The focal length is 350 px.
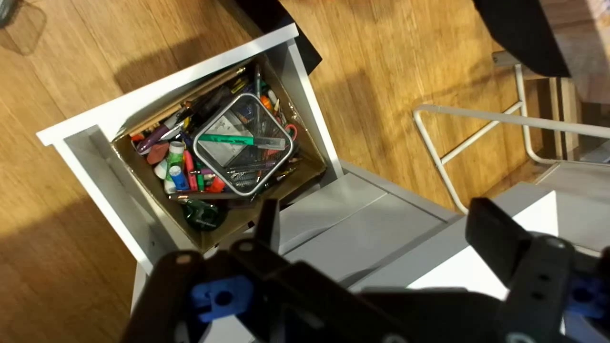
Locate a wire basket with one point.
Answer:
[219, 173]

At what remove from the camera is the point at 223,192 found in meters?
0.54

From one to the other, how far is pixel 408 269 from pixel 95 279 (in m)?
0.88

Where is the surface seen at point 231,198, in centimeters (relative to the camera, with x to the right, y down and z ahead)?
(-12.0, 4.1, 55.4)

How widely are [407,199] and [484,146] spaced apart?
1024 mm

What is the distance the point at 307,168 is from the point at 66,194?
2.042 ft

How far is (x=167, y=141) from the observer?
500 millimetres

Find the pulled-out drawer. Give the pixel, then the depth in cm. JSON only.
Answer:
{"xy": [142, 95], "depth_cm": 41.7}

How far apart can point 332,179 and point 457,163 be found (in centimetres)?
85.5

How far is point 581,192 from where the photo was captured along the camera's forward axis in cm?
109.3

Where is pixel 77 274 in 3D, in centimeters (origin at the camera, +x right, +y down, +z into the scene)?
(-57.3, 25.3, 87.5)

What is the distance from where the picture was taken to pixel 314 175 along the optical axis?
54.9 centimetres

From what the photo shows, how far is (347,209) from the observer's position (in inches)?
17.51

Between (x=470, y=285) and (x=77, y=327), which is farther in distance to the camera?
(x=77, y=327)

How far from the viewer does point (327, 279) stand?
93 millimetres

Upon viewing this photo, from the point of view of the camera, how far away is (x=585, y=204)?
1042mm

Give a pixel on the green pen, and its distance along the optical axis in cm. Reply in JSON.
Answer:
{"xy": [228, 139], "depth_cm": 50.4}

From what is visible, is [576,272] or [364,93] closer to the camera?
[576,272]

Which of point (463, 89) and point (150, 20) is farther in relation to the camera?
point (463, 89)

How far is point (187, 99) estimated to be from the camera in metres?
0.48
